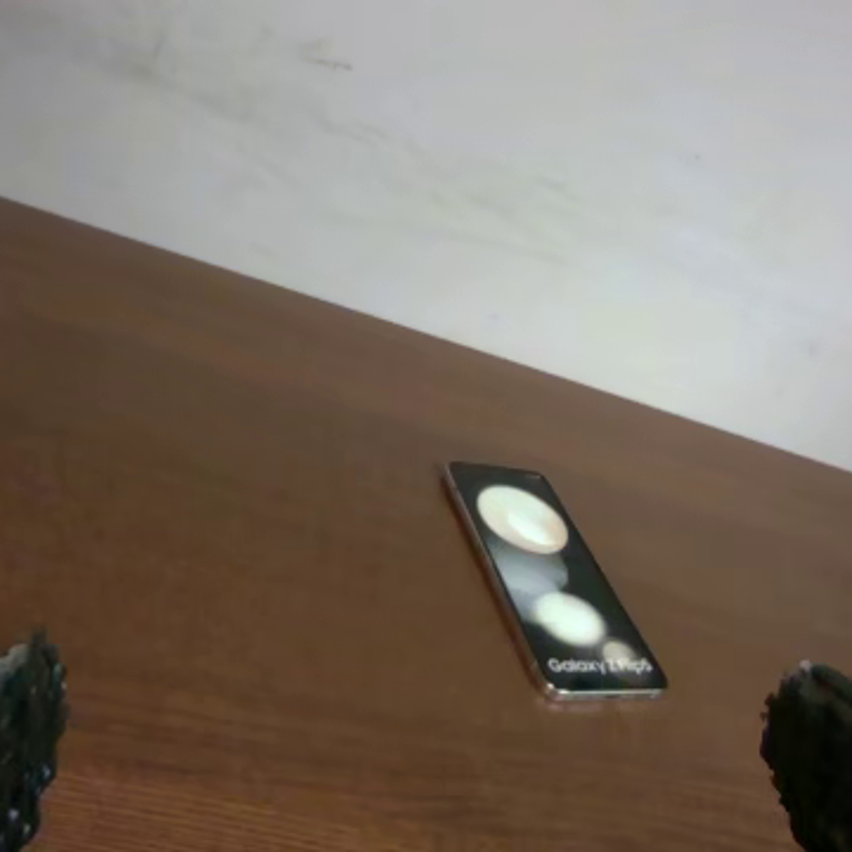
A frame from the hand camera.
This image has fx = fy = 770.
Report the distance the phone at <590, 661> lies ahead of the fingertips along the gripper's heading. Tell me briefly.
Roughly 8.2 in ahead of the tips.
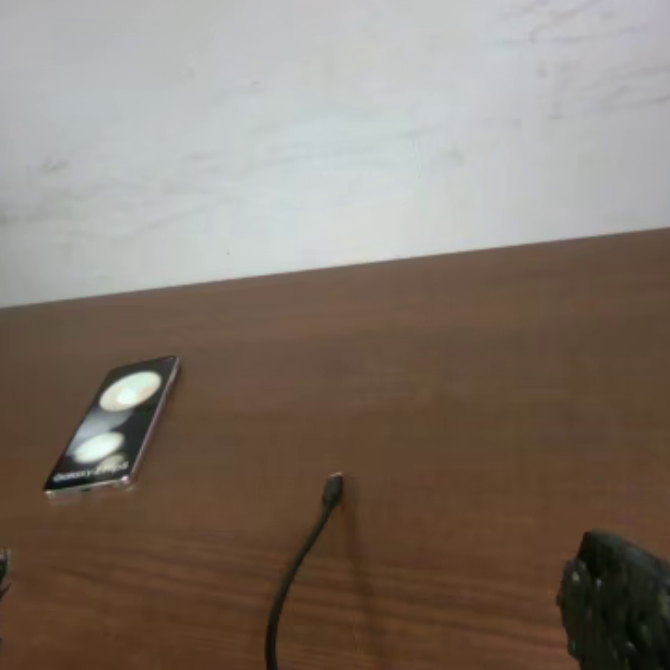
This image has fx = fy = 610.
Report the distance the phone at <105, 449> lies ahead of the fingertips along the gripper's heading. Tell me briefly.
Roughly 12.4 in ahead of the tips.
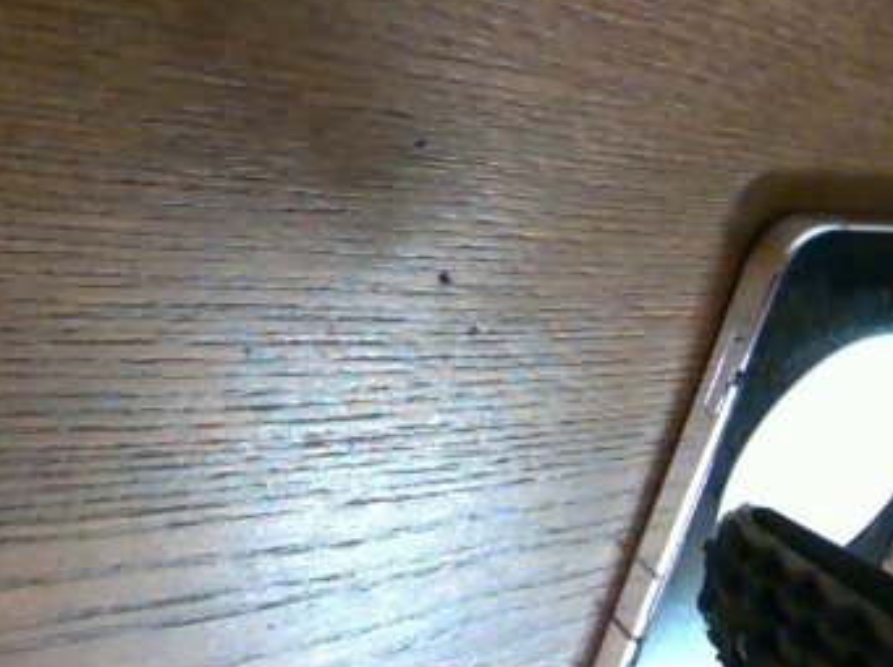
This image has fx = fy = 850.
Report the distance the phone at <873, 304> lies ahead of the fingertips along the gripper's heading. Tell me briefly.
Roughly 2.1 in ahead of the tips.
